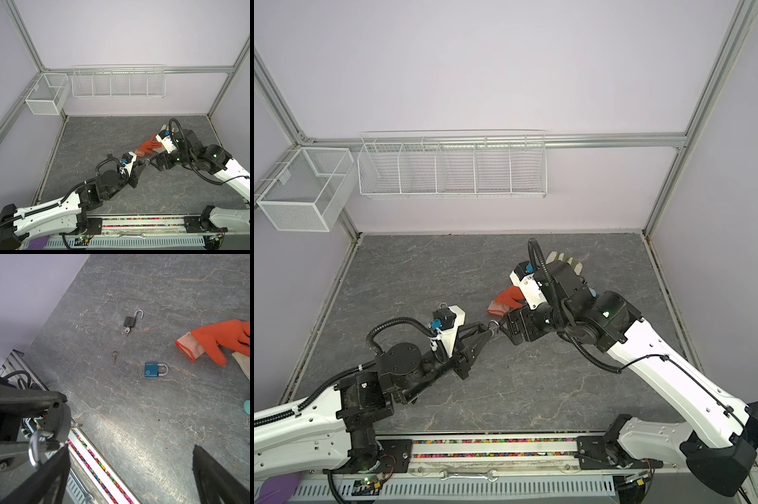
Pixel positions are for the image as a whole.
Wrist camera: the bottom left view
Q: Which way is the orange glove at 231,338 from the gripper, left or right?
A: right
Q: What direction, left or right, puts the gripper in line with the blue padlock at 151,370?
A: right
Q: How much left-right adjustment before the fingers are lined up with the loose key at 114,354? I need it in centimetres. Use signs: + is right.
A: -4.5
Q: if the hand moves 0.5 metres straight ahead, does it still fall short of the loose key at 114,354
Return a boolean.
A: false
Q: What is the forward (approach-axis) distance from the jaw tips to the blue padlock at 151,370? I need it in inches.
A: 10.7
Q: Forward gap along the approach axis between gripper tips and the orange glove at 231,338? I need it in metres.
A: 0.245
